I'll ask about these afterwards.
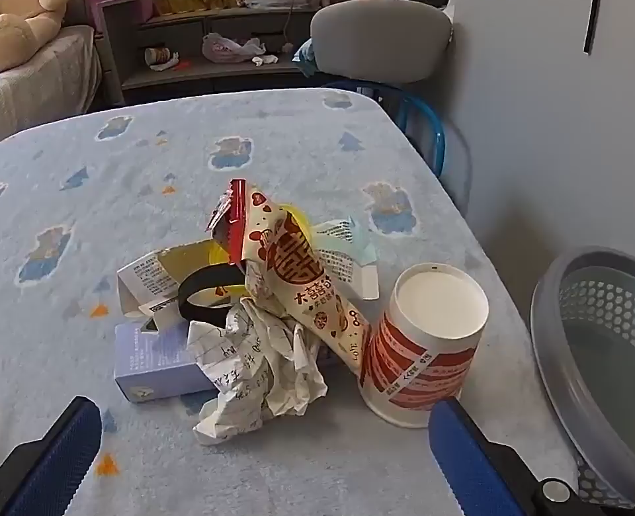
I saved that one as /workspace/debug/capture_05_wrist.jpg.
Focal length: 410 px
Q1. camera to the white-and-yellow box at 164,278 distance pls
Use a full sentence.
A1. The camera sees the white-and-yellow box at 164,278 at a depth of 22.7 cm.

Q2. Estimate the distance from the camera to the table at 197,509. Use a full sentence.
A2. The table at 197,509 has a depth from the camera of 18.4 cm.

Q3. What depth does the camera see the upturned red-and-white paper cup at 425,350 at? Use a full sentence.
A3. Seen from the camera, the upturned red-and-white paper cup at 425,350 lies at a depth of 19.3 cm.

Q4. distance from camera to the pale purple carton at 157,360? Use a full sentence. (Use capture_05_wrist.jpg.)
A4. The depth at the pale purple carton at 157,360 is 22.1 cm.

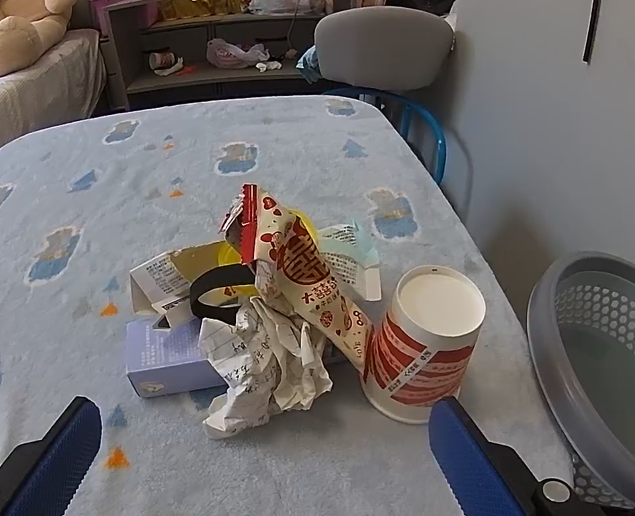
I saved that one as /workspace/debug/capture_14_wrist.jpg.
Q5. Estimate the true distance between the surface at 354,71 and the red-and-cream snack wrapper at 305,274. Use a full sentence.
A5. The real-world distance between the surface at 354,71 and the red-and-cream snack wrapper at 305,274 is approximately 86.9 cm.

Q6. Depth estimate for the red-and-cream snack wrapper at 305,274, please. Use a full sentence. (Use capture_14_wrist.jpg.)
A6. The distance from the camera to the red-and-cream snack wrapper at 305,274 is 22.7 cm.

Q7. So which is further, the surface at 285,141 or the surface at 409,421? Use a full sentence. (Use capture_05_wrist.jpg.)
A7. Between the surface at 285,141 and the surface at 409,421, the greater distance from the camera belongs to the surface at 285,141.

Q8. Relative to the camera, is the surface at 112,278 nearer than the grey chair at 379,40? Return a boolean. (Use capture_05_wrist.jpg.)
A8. True

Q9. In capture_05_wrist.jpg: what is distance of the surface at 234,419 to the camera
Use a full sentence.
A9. Looking through the camera, the surface at 234,419 is about 19.9 cm away.

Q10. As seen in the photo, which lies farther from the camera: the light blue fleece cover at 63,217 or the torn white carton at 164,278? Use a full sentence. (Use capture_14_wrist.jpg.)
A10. Depth comparison of the light blue fleece cover at 63,217 and the torn white carton at 164,278: the farther is the light blue fleece cover.

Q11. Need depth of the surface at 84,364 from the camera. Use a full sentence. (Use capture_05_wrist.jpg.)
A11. As far as I can tell, the surface at 84,364 is 24.8 cm from the camera.

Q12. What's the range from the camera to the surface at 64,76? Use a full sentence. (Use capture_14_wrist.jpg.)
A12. The surface at 64,76 sits 103.8 cm from the camera.

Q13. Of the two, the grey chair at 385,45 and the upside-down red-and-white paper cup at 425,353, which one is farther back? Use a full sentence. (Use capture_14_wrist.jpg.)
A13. As for the grey chair at 385,45 and the upside-down red-and-white paper cup at 425,353, the farther away is the grey chair.

